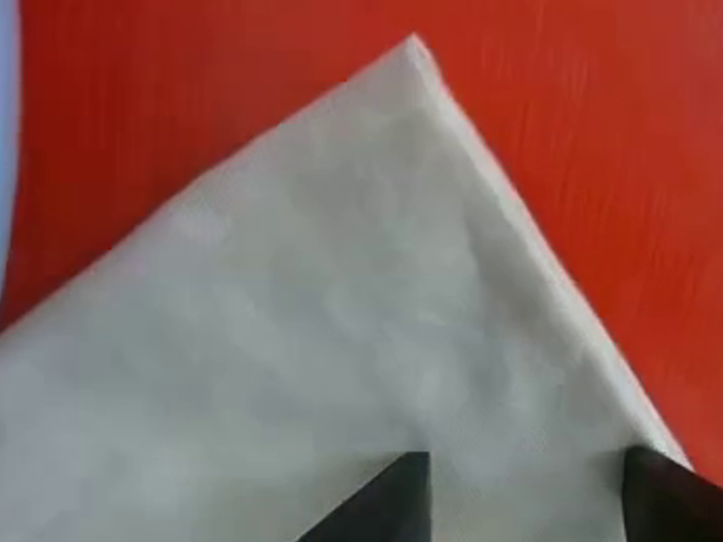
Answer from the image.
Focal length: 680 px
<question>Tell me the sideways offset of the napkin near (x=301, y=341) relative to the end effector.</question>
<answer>left: 35 millimetres</answer>
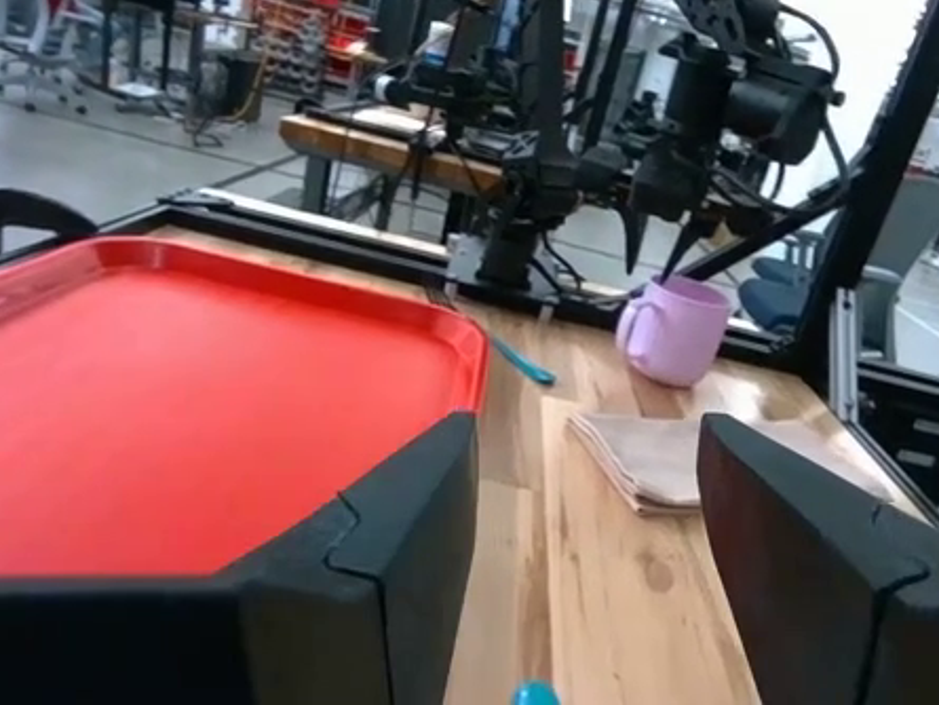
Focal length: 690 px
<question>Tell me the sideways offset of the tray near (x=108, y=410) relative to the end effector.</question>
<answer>left: 261 millimetres</answer>
